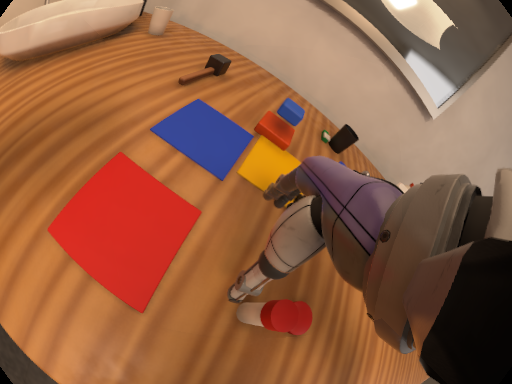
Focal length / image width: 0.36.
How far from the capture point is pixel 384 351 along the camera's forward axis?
0.824ft

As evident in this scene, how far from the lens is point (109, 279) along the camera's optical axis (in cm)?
12.8

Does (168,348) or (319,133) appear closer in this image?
(168,348)

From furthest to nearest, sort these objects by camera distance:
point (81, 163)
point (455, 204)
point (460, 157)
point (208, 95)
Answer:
1. point (460, 157)
2. point (208, 95)
3. point (81, 163)
4. point (455, 204)

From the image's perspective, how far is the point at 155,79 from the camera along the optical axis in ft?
0.99

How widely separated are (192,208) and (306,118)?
50.6 centimetres

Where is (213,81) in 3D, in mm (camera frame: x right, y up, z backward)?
(-106, 276, -402)

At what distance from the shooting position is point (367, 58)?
534 mm

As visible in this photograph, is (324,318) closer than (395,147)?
Yes

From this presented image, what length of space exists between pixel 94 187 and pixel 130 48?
1.433 feet

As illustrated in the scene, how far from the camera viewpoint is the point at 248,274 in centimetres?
12.3

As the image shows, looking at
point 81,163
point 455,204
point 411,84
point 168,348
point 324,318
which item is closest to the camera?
point 455,204

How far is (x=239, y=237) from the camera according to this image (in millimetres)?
237

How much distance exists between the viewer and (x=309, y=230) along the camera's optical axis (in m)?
0.09

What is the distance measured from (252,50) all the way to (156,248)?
86.1 centimetres

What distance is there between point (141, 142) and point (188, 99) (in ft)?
0.49

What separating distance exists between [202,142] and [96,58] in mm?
374

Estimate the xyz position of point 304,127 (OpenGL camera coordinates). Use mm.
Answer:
(145, 192, -522)

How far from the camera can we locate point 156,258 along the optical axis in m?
0.17

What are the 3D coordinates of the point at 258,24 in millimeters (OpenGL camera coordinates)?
(11, 720, -575)

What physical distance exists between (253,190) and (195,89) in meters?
0.26

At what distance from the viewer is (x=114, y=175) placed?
179mm
